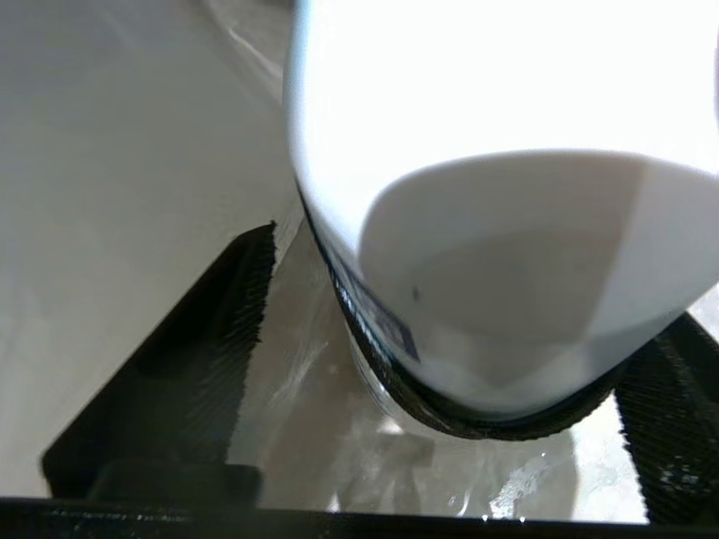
The range from the camera to pixel (588, 462) is 25cm.
The camera sees pixel (25, 425) at a depth of 26cm.
The Euclidean distance from pixel (321, 421) to pixel (588, 462) measures 14cm.
The depth of pixel (562, 502) is 24cm.
The depth at pixel (586, 473) is 25cm.
From where the picture was taken, pixel (596, 430) is about 25cm away.
The straight-line distance between pixel (573, 451) and pixel (596, 430) is 2cm.
From the viewpoint of this photo, pixel (321, 421) is 26cm away.
